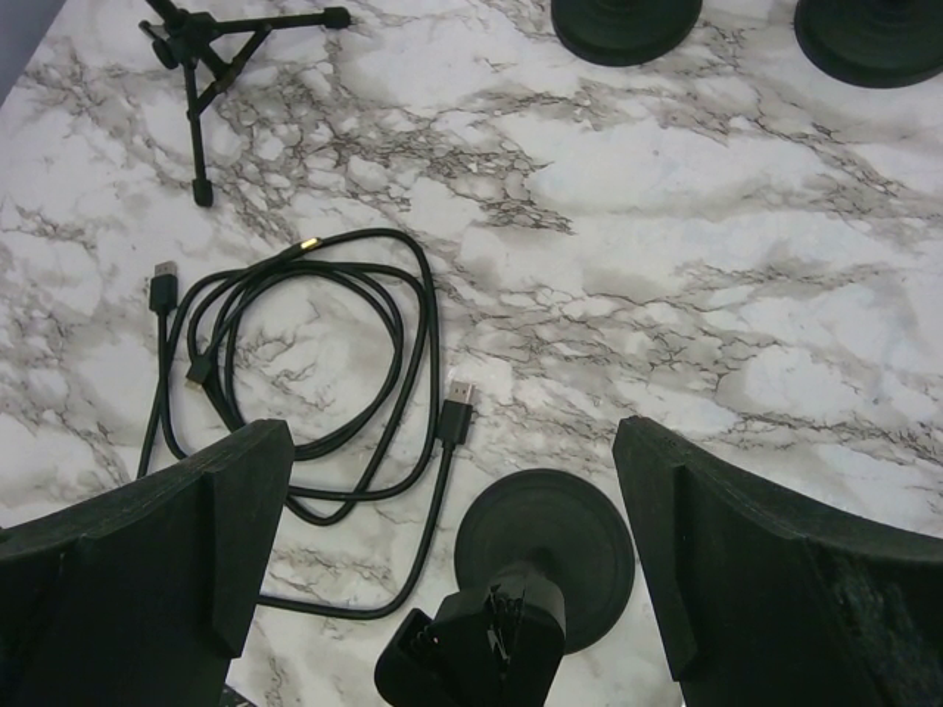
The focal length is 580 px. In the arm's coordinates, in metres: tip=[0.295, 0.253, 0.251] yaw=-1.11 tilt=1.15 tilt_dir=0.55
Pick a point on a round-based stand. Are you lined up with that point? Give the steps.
Round-based stand: at (545, 519)
Where the gripper would land if it went straight down: (535, 480)
Error right in the picture: about 0.005 m
Error up in the picture: about -0.023 m
Picture right, in the arm's axes = (cos(yaw), sin(yaw)) = (cos(-1.11), sin(-1.11)) = (0.445, -0.896)
Picture up, in the arm's axes = (-sin(yaw), cos(yaw)) = (0.896, 0.445)
Move = error right * picture right + error up * picture up = 0.005 * (0.445, -0.896) + (-0.023) * (0.896, 0.445) = (-0.018, -0.015) m
Target = tip + move = (0.295, 0.253) + (-0.018, -0.015) = (0.277, 0.238) m
Distance to move = sqrt((-0.018)^2 + (-0.015)^2) = 0.023 m
Lined up (within 0.02 m)? 0.023 >= 0.02, so no
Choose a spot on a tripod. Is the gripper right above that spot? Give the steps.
Tripod: at (181, 44)
Where the gripper would land if it went straight down: (535, 480)
Error right in the picture: about -0.242 m
Error up in the picture: about 0.317 m
Picture right, in the arm's axes = (cos(yaw), sin(yaw)) = (cos(-1.11), sin(-1.11)) = (0.445, -0.896)
Picture up, in the arm's axes = (-sin(yaw), cos(yaw)) = (0.896, 0.445)
Move = error right * picture right + error up * picture up = -0.242 * (0.445, -0.896) + 0.317 * (0.896, 0.445) = (0.176, 0.358) m
Target = tip + move = (0.295, 0.253) + (0.176, 0.358) = (0.471, 0.611) m
Distance to move = sqrt(0.176^2 + 0.358^2) = 0.399 m
Lined up (within 0.02 m)? 0.399 >= 0.02, so no
